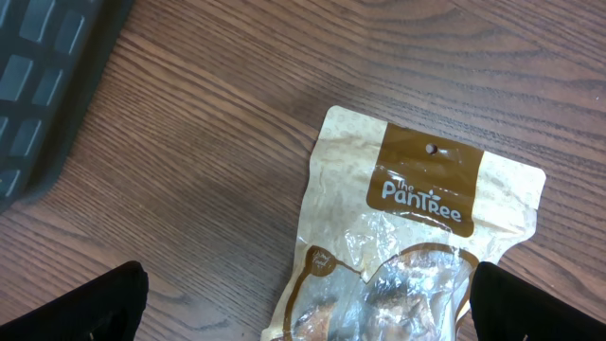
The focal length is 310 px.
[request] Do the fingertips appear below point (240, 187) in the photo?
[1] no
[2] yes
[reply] [2]
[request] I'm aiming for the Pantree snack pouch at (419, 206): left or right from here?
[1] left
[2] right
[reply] [2]
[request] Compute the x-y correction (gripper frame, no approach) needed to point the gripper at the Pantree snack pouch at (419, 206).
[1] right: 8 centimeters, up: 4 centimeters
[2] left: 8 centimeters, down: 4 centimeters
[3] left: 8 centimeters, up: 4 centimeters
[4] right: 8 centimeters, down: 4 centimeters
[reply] [4]
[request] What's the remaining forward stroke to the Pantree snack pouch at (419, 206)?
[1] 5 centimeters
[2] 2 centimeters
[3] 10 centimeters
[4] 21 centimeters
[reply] [3]
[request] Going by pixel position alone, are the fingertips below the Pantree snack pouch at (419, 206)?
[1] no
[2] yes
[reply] [2]
